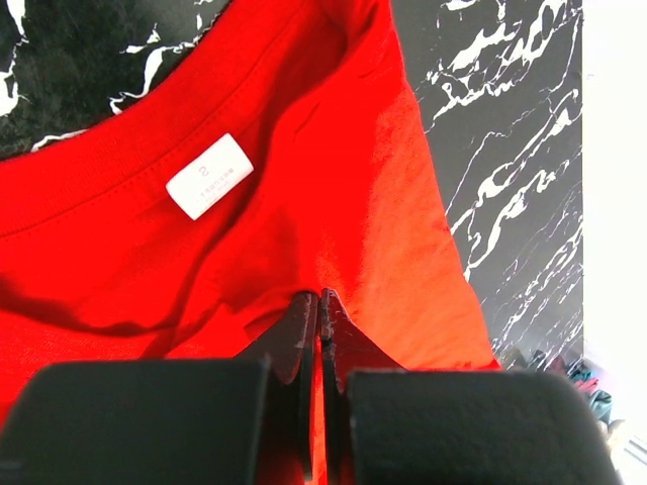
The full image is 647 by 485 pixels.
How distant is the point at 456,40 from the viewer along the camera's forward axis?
175mm

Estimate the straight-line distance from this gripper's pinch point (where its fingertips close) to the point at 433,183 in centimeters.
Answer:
9.5

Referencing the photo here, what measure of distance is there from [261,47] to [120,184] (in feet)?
0.207

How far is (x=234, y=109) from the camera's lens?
0.133 metres

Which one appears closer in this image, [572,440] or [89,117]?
[572,440]

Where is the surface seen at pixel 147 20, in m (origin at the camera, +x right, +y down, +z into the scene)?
(-0.048, -0.061, 0.106)

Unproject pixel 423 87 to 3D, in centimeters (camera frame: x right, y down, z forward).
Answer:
(4.4, -7.1, 17.5)

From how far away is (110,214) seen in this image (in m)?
0.123

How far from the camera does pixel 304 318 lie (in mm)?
107

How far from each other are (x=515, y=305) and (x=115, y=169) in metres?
0.341

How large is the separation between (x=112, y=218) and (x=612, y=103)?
0.990ft

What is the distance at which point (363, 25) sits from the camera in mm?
136

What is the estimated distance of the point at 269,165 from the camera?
148mm

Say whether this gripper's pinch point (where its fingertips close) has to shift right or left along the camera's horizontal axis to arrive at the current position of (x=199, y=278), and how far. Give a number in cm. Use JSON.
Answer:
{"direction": "left", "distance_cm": 4.5}

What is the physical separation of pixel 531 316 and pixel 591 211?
0.115 m

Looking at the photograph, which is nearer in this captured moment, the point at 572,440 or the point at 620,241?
the point at 572,440

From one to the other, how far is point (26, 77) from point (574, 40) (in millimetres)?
270

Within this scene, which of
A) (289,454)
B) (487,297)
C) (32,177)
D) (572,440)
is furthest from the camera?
(487,297)

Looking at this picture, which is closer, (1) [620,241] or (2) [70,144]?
(2) [70,144]

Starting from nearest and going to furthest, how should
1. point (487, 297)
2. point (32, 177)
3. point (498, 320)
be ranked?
1. point (32, 177)
2. point (487, 297)
3. point (498, 320)

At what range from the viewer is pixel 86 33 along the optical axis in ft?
0.326

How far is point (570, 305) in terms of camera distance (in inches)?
18.12

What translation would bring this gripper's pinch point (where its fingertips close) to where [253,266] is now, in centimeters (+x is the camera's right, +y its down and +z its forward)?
(-2.7, -1.1, 0.7)

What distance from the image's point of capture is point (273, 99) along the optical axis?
140 millimetres

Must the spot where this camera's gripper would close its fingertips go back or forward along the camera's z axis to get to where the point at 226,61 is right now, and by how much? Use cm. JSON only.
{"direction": "back", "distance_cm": 2.7}

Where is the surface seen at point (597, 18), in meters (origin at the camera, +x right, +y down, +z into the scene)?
(0.157, -0.131, 0.224)
